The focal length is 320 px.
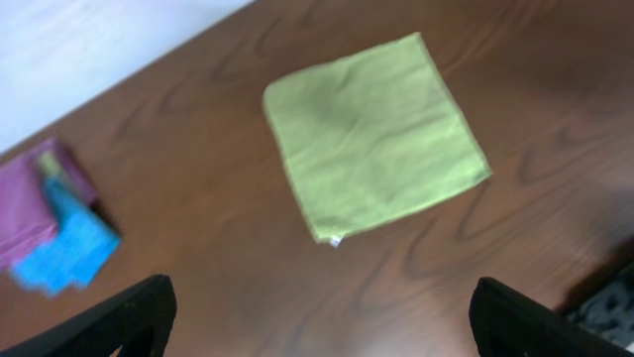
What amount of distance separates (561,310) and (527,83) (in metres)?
0.366

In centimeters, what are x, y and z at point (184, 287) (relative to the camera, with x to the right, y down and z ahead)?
(-21.3, 17.1, 50.7)

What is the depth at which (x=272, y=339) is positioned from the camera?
18.88 inches

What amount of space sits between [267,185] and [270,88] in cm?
17.9

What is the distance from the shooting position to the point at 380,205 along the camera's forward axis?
51.4 cm

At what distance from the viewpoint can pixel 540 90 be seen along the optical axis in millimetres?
544

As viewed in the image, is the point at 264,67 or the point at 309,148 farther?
the point at 264,67

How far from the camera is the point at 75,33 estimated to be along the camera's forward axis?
1.679ft

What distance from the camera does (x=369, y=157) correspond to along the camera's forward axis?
53.6 cm

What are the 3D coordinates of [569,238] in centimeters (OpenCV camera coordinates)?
(38.0, 9.0, 48.4)

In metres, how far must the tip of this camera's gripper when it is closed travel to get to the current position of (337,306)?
0.422

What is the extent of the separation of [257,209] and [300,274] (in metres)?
0.125

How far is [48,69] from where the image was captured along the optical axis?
53.3 cm

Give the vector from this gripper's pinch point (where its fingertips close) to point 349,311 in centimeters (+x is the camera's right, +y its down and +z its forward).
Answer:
(4.6, 16.5, 38.7)

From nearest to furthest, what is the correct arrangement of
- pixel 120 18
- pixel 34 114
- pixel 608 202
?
pixel 608 202, pixel 120 18, pixel 34 114

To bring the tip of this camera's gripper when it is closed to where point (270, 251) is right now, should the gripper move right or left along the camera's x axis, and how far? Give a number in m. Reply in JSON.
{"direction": "left", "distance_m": 0.075}

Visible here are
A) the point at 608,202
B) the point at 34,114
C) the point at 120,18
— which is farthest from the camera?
the point at 34,114

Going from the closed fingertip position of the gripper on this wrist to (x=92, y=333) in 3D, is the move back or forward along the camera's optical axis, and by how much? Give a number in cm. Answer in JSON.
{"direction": "back", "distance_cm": 3.2}

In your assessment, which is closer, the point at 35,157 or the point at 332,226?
the point at 332,226

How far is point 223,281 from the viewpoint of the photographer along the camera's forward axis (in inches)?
19.89

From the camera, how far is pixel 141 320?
0.079 meters

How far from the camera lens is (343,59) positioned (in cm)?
58.4

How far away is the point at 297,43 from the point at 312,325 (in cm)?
49.0

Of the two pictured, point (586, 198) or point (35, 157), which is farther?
point (35, 157)

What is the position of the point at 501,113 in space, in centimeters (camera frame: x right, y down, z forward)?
(30.8, -11.1, 53.9)

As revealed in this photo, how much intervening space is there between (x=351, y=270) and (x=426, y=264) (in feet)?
0.378

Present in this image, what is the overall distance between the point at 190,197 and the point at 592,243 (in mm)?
636
